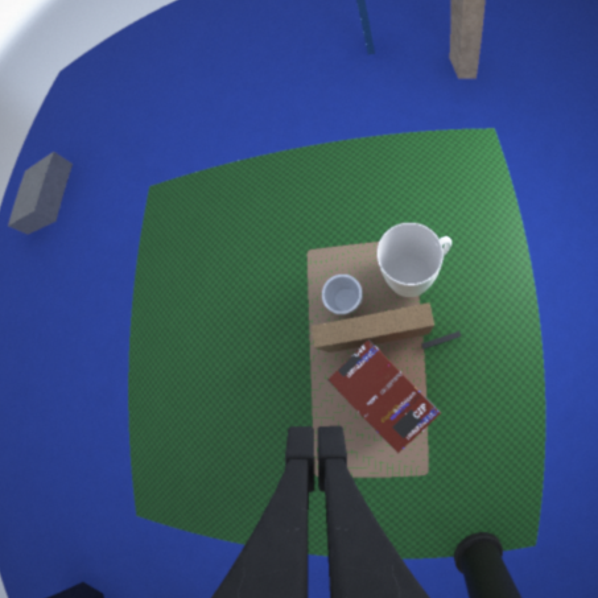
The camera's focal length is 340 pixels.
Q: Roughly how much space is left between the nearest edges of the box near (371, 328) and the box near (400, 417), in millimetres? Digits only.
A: 12
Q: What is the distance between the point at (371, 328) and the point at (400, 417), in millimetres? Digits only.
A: 153
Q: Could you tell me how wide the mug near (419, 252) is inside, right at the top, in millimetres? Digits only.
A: 94
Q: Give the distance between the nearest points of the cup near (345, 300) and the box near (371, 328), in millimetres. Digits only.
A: 20
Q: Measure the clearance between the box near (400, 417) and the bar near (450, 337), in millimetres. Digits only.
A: 54
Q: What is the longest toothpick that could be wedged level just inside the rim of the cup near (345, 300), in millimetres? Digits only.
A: 59
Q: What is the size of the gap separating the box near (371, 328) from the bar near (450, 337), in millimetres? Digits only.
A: 12
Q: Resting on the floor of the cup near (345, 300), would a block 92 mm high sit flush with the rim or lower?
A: Nope
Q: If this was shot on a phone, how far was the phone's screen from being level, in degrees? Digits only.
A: 22
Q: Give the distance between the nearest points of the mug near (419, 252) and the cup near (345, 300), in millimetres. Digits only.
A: 42
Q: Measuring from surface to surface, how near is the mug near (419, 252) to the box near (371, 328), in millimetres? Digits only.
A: 27
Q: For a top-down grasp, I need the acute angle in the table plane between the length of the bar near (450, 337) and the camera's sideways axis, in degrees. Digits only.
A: 15
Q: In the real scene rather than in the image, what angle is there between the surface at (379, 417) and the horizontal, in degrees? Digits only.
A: 0
